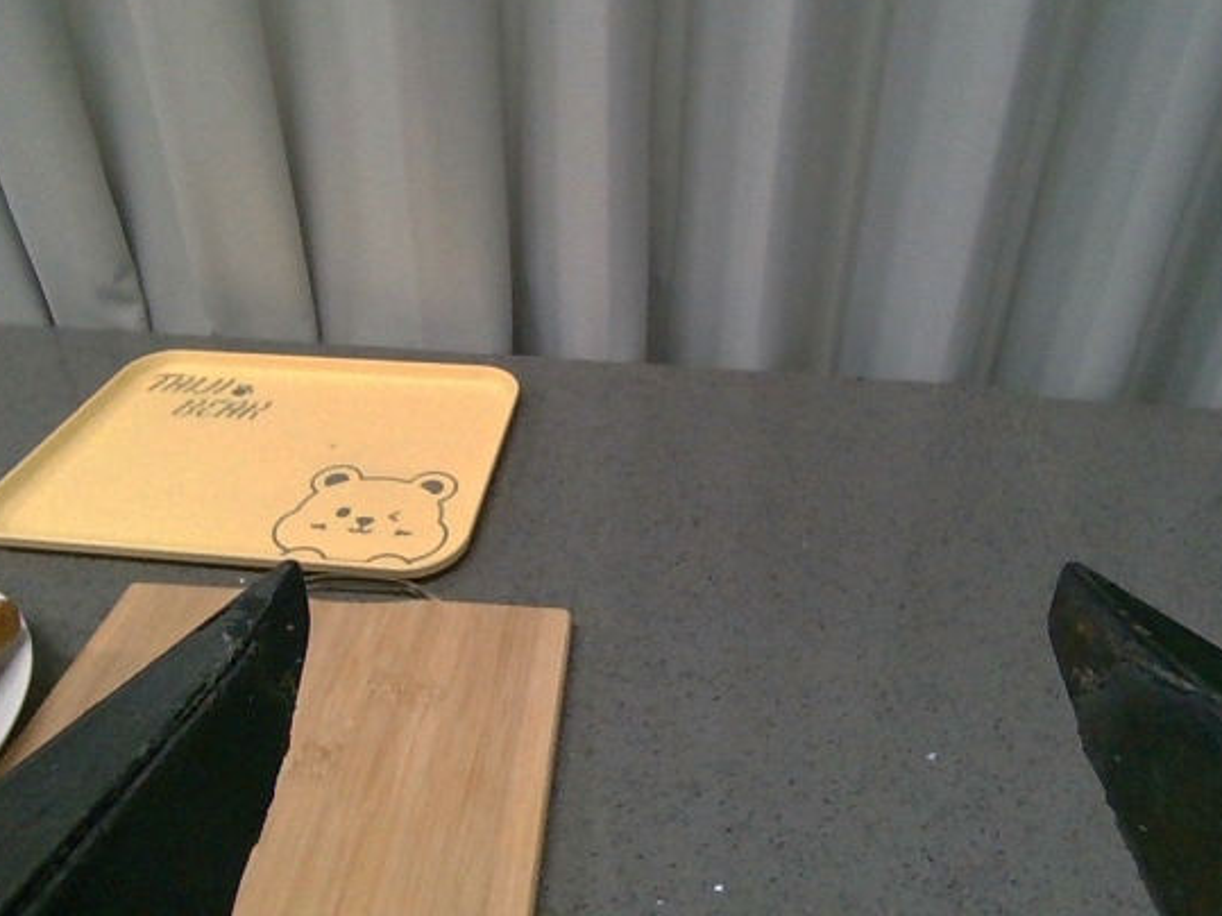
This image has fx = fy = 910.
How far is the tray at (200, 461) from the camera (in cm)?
61.5
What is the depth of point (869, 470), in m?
0.600
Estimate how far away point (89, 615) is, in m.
0.488
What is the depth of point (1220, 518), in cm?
55.5
